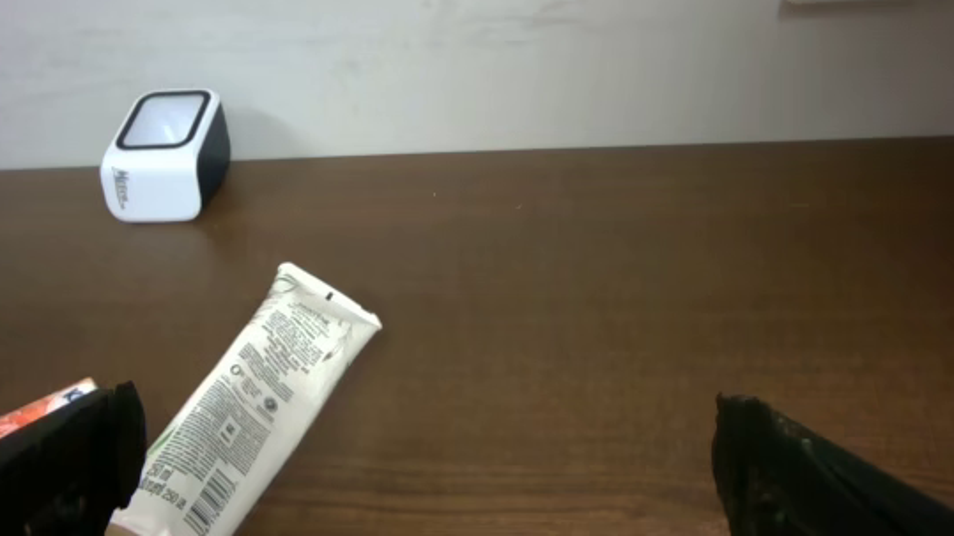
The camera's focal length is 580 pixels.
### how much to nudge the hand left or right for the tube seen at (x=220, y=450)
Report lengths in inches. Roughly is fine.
Looks like 3 in left.

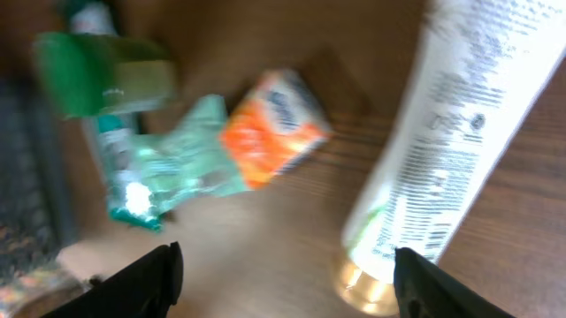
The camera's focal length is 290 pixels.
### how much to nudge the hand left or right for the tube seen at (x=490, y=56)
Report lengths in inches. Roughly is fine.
Looks like 3 in right.

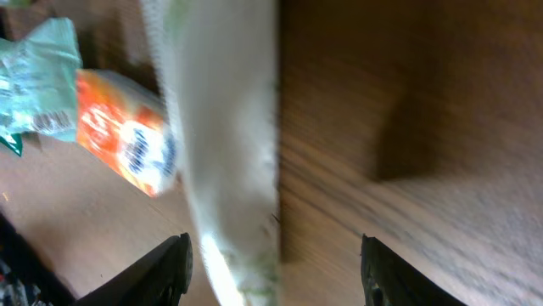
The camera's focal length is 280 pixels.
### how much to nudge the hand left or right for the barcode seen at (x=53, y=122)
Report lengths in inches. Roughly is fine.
Looks like 6 in left.

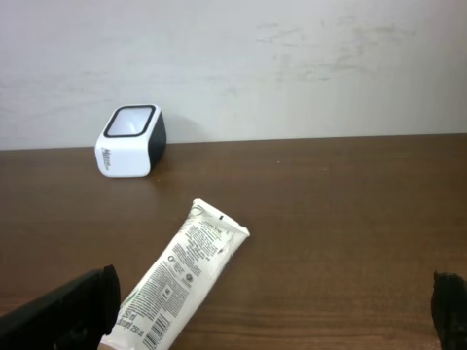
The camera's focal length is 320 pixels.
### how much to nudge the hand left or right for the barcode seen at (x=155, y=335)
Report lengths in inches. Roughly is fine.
Looks like 3 in left.

